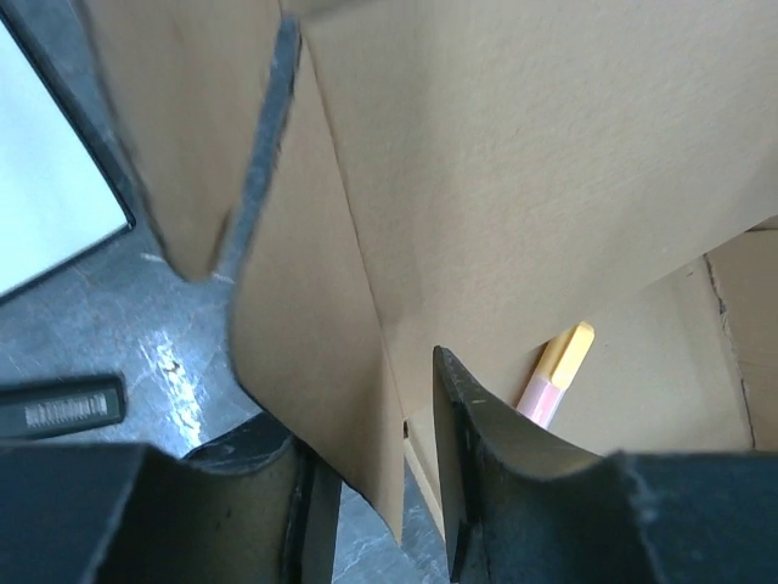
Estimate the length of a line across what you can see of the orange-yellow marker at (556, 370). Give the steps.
Physical span ≈ 2.3 cm
Opposite edges: (540, 362), (572, 379)
Span in pixels = √((572 − 540)² + (379 − 362)²) = 36 px
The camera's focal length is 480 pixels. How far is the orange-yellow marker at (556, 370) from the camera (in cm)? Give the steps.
Depth = focal length × physical span ÷ span in pixels = 480 × 2.3 ÷ 36 = 30.7 cm
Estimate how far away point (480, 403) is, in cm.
9.6
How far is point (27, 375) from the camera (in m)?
0.229
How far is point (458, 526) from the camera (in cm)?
8.4
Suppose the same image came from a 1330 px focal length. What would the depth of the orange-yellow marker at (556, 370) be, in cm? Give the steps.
Depth = focal length × physical span ÷ span in pixels = 1330 × 2.3 ÷ 36 = 85.0 cm
